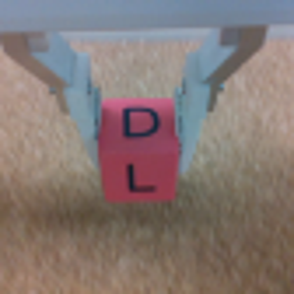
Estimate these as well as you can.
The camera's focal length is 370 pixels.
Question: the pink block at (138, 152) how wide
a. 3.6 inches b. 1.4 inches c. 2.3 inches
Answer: b.

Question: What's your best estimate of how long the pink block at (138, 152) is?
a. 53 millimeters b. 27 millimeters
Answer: a.

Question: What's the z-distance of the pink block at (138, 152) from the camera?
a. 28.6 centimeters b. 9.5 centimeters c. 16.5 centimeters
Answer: c.

